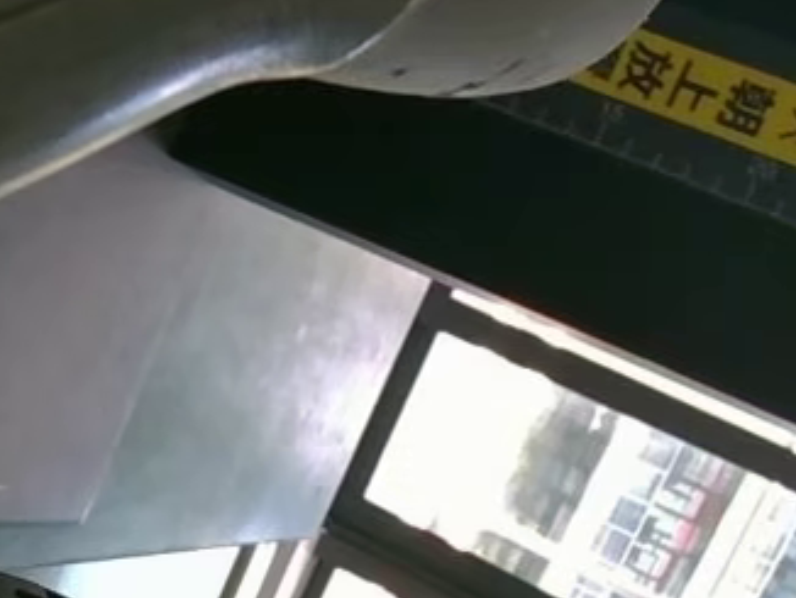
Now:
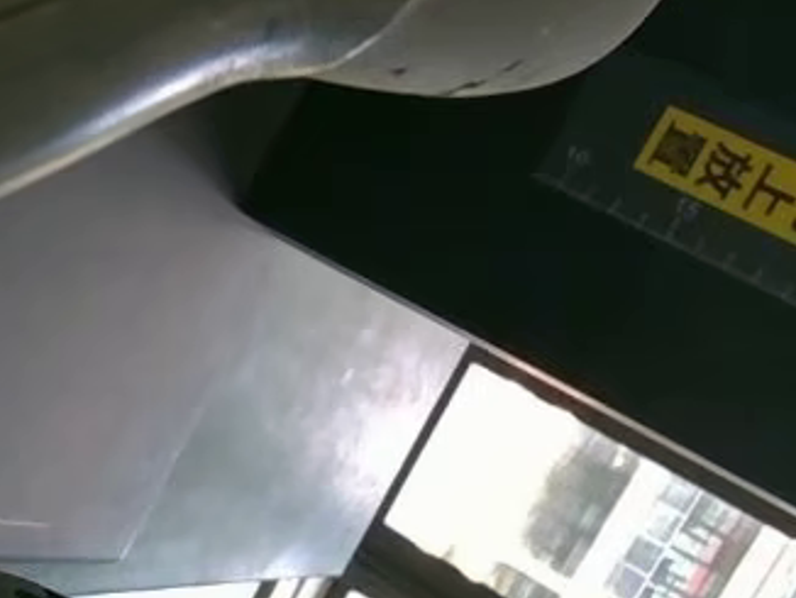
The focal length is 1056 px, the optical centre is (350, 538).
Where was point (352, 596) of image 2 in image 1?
[339, 574]
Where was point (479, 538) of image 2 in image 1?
[463, 509]
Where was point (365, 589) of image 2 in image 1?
[351, 566]
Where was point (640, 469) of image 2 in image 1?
[619, 428]
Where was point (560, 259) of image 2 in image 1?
[491, 176]
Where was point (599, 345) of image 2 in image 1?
[536, 258]
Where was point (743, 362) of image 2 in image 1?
[679, 261]
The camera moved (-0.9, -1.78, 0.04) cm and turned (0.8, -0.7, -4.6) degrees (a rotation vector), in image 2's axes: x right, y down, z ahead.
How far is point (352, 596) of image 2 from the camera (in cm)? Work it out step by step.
In image 1: (339, 574)
Lens distortion: small
Without the rotation = (339, 574) rotated by (-0.8, 0.7, 4.6) degrees = (348, 588)
Shift in y = 588 - 596 = -8 px, too small to triangulate
Estimated depth ~ 299.9 cm
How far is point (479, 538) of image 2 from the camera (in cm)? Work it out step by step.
In image 1: (463, 509)
Lens distortion: small
Without the rotation = (463, 509) rotated by (-0.8, 0.7, 4.6) degrees = (477, 533)
Shift in y = 533 - 538 = -5 px, too small to triangulate
Estimated depth ~ 288.5 cm
